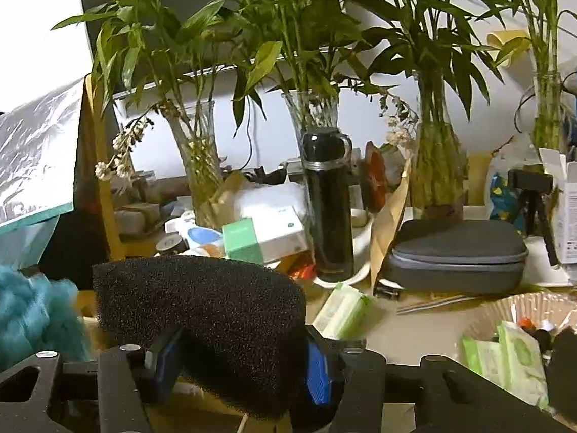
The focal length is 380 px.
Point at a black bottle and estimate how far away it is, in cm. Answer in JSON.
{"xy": [327, 147], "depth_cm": 51.4}
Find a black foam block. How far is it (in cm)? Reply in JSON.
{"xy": [240, 314], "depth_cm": 12.6}
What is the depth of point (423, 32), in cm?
50.5
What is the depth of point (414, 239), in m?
0.51
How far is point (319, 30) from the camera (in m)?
0.56
